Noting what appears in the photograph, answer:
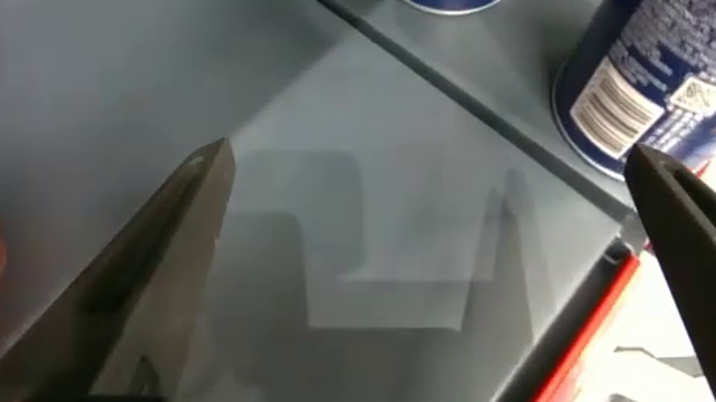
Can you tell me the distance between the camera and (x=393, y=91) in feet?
0.698

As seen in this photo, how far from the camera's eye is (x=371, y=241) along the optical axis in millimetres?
190

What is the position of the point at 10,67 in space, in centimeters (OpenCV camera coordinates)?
(-14.2, -5.5, 22.1)

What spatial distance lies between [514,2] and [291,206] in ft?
0.447

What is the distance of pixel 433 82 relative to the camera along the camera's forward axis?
0.216m

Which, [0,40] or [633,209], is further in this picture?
[0,40]

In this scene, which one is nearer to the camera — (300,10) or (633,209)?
(633,209)

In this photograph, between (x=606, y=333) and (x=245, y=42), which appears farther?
(x=245, y=42)

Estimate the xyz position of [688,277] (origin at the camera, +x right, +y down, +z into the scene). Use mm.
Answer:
(65, 15, 98)

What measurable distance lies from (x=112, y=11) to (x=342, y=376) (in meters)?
0.183

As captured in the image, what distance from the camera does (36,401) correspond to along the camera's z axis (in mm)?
70

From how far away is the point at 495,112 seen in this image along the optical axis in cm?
20.6

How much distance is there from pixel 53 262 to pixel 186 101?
0.076 m

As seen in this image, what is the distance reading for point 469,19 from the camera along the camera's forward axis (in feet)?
0.735

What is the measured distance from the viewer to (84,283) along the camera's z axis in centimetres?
8.7

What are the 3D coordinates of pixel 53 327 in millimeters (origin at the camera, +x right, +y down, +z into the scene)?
(-44, 18, 80)

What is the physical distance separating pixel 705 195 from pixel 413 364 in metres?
0.106

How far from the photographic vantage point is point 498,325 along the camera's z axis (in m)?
0.178

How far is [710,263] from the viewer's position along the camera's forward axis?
0.299ft

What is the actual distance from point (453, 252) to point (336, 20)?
0.115m

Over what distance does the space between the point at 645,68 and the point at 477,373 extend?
109mm
